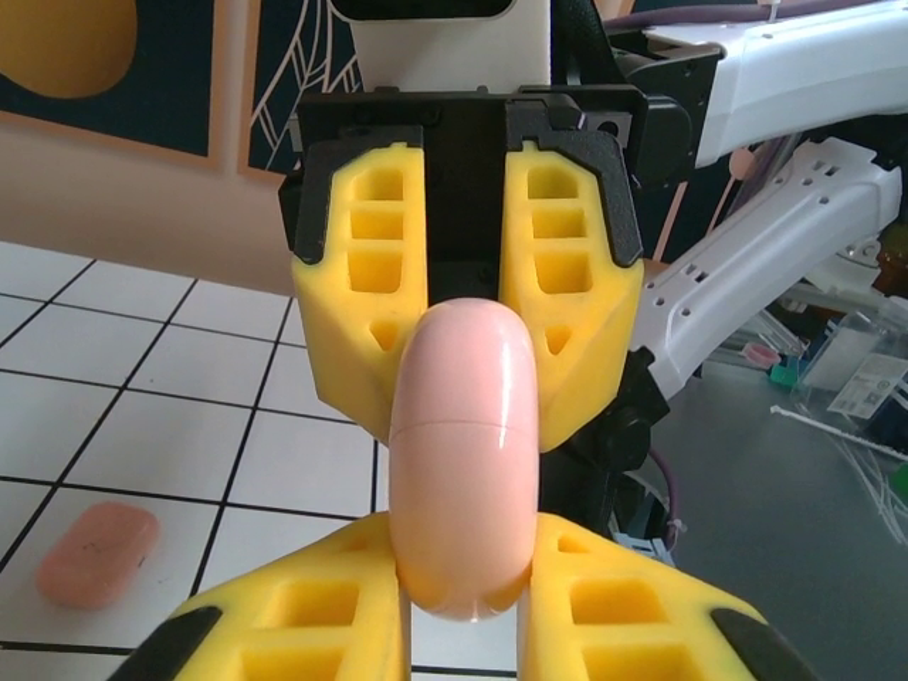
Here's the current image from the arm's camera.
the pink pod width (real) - 2.0 centimetres
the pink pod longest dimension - 4.3 centimetres
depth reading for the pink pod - 6.9 centimetres
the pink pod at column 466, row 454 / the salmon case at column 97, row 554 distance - 31.5 centimetres
